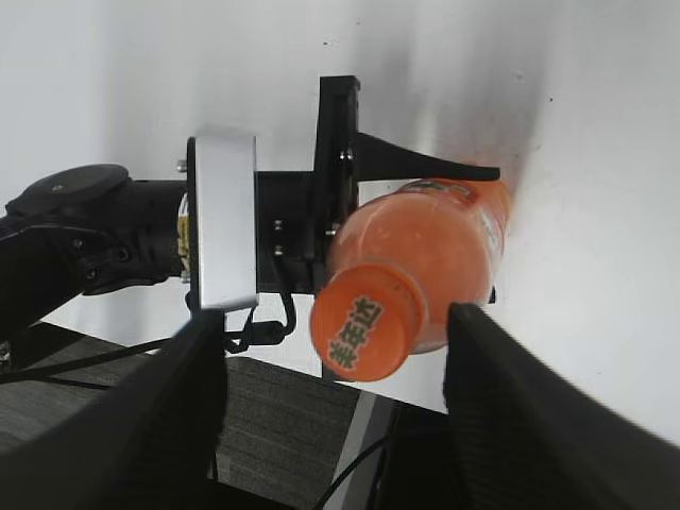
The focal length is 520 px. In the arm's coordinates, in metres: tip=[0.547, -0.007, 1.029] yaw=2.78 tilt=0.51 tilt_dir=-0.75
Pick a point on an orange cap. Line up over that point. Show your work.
Orange cap: pixel (369, 312)
Where the gripper would land: (367, 317)
Offset right in the image ≈ 0.000 m
Offset up in the image ≈ 0.001 m
Image right, in the arm's axes = (cos(yaw), sin(yaw)) = (cos(2.78), sin(2.78)) = (-0.935, 0.354)
Image up, in the arm's axes = (-sin(yaw), cos(yaw)) = (-0.354, -0.935)
Move = offset right × image right + offset up × image up = 0.000 × (-0.935, 0.354) + 0.001 × (-0.354, -0.935) = (0.000, -0.001) m
Target = tip + move = (0.547, -0.007) + (0.000, -0.001) = (0.547, -0.008) m
Distance to move = √(0.000² + (-0.001)²) = 0.001 m
Already lined up (within 0.02 m)? 0.001 < 0.02, so yes
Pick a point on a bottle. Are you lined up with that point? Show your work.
Bottle: pixel (417, 252)
Where the gripper would land: (367, 317)
Offset right in the image ≈ 0.001 m
Offset up in the image ≈ 0.009 m
Image right, in the arm's axes = (cos(yaw), sin(yaw)) = (cos(2.78), sin(2.78)) = (-0.935, 0.354)
Image up, in the arm's axes = (-sin(yaw), cos(yaw)) = (-0.354, -0.935)
Move = offset right × image right + offset up × image up = 0.001 × (-0.935, 0.354) + 0.009 × (-0.354, -0.935) = (-0.004, -0.008) m
Target = tip + move = (0.547, -0.007) + (-0.004, -0.008) = (0.543, -0.015) m
Distance to move = √((-0.004)² + (-0.008)²) = 0.009 m
Lined up (within 0.02 m)? 0.009 < 0.02, so yes
